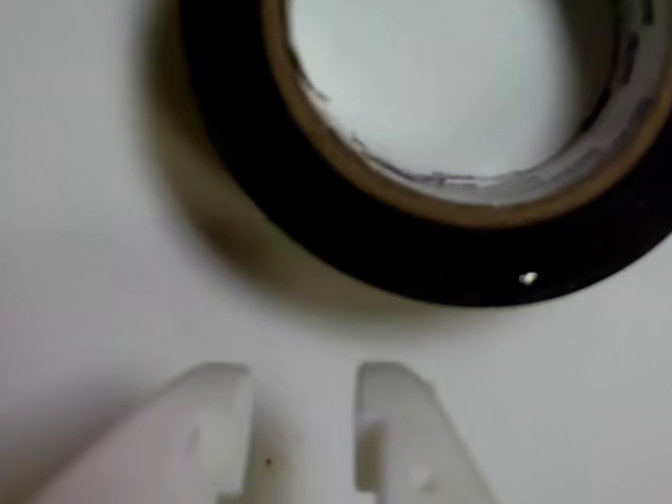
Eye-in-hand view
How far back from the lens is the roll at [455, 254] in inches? 5.2 inches
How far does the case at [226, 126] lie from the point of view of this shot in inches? No case in view
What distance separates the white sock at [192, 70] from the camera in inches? Not in frame
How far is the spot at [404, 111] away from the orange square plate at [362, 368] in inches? Can't see any orange square plate
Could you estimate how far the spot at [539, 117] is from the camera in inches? 6.8 inches
